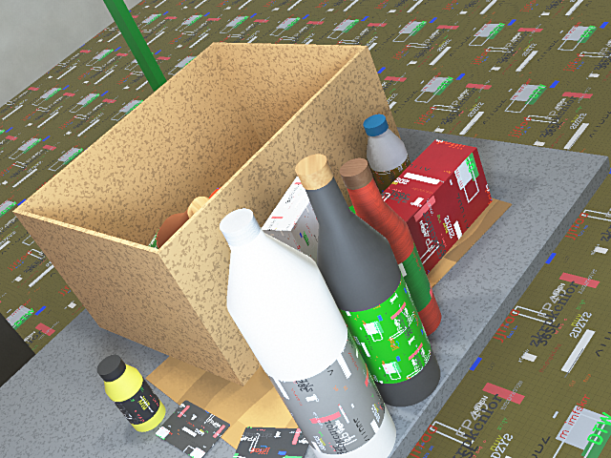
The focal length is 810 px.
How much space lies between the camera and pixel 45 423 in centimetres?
105.8

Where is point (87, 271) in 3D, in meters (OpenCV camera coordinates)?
(-0.274, 0.053, 1.030)

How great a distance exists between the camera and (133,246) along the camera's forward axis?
877 millimetres

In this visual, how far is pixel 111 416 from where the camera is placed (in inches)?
40.23

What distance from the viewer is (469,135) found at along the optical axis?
246.0 cm

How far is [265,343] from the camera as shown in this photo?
2.310 feet

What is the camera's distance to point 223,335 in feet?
3.070

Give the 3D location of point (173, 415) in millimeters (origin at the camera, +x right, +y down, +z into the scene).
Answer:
(-158, 224, 979)

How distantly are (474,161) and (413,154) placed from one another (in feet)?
0.691

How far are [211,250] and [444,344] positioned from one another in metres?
0.281

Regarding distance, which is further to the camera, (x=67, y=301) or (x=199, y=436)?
(x=67, y=301)

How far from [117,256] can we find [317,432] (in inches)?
12.35

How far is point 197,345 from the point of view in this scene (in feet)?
3.193

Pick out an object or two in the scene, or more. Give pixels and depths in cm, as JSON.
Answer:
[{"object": "box", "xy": [439, 197], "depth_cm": 98.3}, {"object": "bottle", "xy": [369, 292], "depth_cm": 76.2}]

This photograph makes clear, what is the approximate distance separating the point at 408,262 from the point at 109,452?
1.402 ft

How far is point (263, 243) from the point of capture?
26.76 inches

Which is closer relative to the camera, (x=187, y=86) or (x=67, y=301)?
(x=187, y=86)
